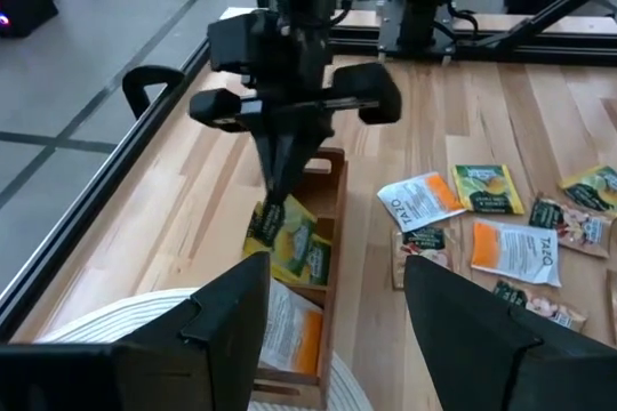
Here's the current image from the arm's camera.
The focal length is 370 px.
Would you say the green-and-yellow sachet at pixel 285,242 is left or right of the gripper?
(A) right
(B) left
B
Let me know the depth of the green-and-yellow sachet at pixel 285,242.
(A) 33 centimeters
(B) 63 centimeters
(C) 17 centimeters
A
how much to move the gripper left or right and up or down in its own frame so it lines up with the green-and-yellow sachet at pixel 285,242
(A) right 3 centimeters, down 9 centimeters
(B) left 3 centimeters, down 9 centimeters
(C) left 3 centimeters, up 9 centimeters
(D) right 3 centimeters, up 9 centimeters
B
